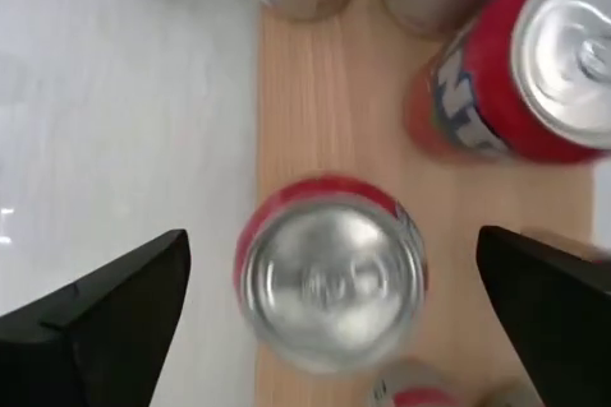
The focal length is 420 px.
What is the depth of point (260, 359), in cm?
25.0
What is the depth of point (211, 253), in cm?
29.4
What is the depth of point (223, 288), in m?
0.29
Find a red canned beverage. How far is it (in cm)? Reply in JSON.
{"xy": [330, 262], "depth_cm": 12.4}
